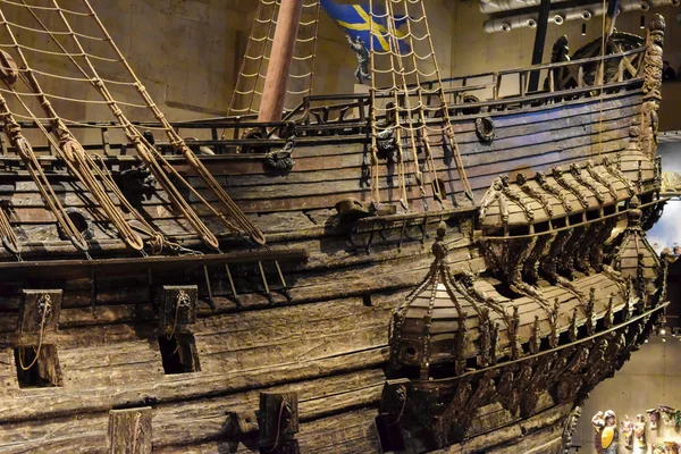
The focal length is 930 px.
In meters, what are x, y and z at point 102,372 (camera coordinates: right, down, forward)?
(-1.15, 0.70, 4.49)

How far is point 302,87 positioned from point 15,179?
6.45 meters

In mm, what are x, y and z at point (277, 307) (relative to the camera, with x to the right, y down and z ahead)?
(-356, 452, 5262)

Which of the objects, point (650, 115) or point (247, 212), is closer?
point (247, 212)

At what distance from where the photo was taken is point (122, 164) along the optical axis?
5176 millimetres

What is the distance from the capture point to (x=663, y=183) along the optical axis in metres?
10.2

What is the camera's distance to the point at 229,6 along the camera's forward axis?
10250 mm

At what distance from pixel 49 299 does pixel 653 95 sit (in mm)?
5780

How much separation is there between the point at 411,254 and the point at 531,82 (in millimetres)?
4602

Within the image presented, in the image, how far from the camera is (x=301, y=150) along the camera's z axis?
5.80 m

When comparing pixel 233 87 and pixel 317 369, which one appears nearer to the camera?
pixel 317 369

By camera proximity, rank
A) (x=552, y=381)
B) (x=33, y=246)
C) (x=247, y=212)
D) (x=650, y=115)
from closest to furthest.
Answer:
(x=33, y=246) < (x=247, y=212) < (x=552, y=381) < (x=650, y=115)

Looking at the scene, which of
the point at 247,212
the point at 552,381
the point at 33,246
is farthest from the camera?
the point at 552,381

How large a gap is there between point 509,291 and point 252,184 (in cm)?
229

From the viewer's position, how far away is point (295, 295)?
17.5 ft

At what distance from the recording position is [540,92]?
7883 mm

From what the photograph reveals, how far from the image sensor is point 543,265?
722 cm

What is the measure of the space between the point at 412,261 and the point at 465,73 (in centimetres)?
734

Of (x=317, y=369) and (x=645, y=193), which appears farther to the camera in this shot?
(x=645, y=193)

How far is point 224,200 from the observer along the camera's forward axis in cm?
523

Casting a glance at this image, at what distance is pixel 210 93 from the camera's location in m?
10.0

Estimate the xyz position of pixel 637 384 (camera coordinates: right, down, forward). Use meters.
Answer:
(3.36, 1.78, 10.55)

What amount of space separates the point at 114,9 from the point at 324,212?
4.49 m
